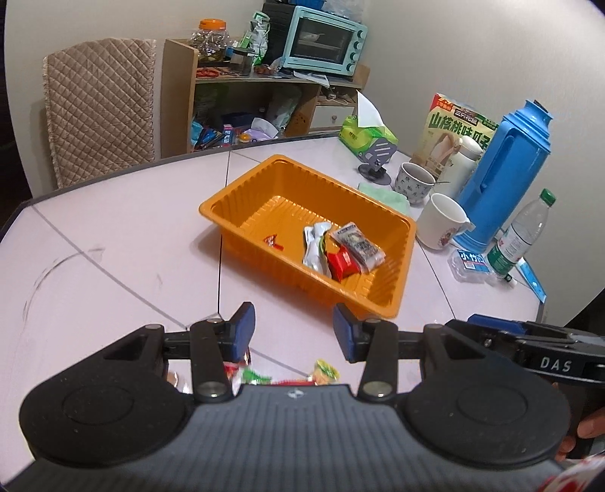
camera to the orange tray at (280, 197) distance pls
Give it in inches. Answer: 20.1 inches
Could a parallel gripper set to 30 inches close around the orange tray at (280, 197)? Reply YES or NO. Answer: YES
